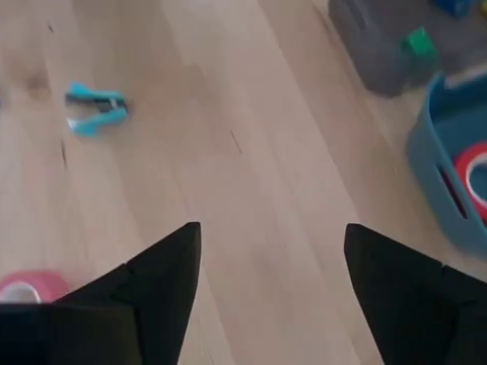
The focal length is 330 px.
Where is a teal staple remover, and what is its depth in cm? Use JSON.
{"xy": [95, 106], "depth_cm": 31.7}
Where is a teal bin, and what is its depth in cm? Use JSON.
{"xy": [429, 152], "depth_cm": 22.5}
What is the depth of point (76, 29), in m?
0.357
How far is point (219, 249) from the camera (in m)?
0.287
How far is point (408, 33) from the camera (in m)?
0.306
